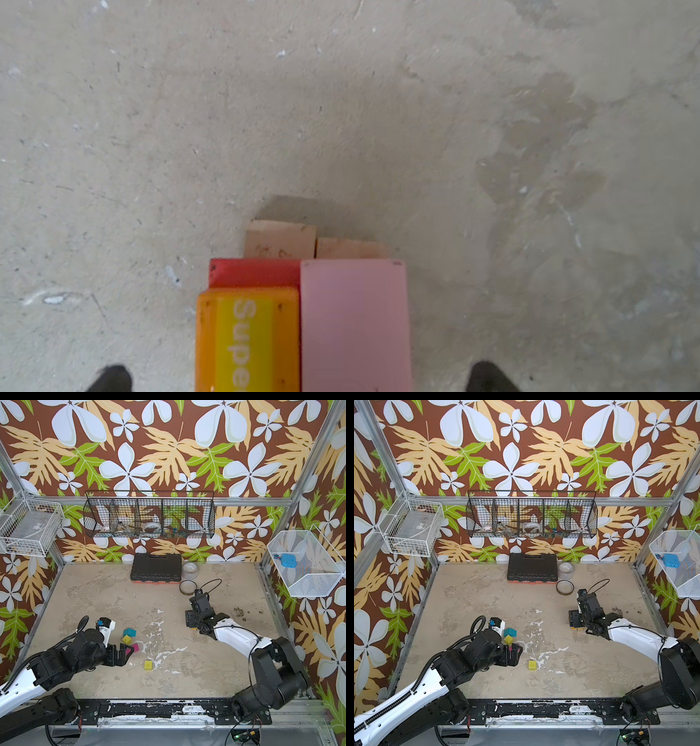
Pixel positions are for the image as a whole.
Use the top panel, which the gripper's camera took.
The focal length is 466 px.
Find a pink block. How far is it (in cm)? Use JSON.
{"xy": [357, 390], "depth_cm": 12.3}
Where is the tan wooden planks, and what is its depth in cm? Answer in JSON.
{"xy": [282, 239], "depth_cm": 16.1}
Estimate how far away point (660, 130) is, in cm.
18.4
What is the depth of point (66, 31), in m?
0.194
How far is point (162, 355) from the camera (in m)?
0.166
